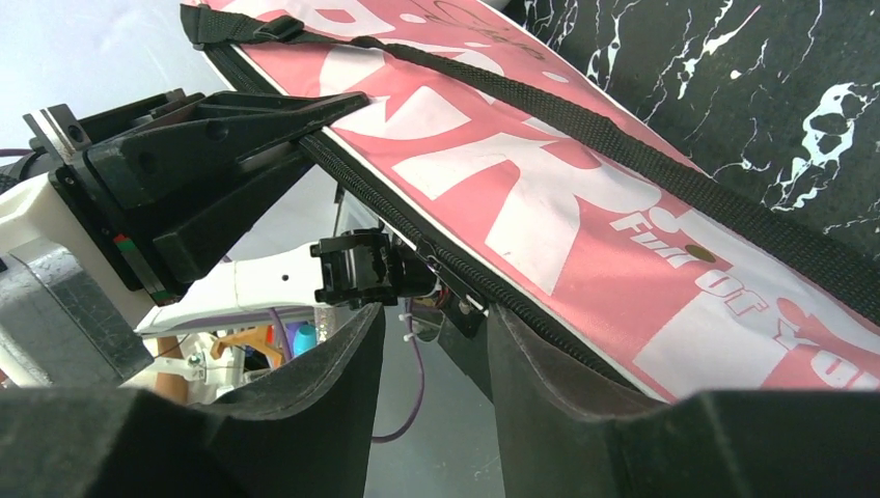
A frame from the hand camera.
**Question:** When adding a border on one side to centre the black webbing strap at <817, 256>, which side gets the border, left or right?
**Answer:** Right

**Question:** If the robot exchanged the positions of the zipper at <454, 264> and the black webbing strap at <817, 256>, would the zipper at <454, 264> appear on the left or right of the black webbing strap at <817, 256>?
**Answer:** Right

